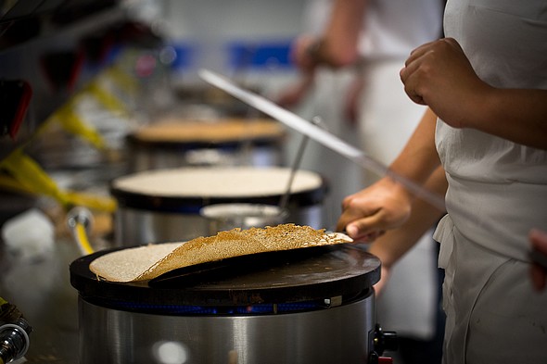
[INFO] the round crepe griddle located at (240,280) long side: 0.4 m
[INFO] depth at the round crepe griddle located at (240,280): 1.6 m
